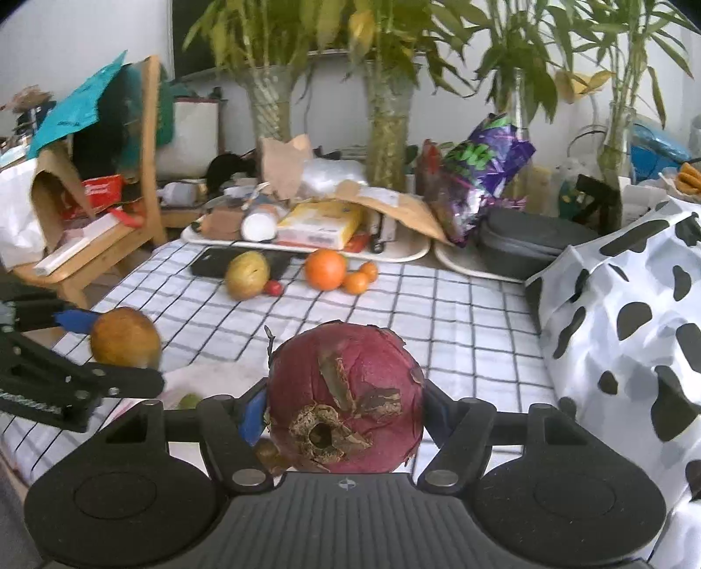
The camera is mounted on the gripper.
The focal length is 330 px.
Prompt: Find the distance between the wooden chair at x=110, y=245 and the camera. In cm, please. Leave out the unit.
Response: 67.6

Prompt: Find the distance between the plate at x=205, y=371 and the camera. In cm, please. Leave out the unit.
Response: 26.5

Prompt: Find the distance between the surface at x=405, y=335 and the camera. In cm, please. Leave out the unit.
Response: 34.4

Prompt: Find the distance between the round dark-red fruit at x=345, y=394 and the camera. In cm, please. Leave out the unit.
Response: 10.4

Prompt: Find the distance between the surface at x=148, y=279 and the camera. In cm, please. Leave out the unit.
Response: 43.9

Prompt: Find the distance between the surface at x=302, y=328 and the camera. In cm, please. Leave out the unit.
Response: 35.6

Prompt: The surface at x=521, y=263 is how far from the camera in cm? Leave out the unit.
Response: 37.7

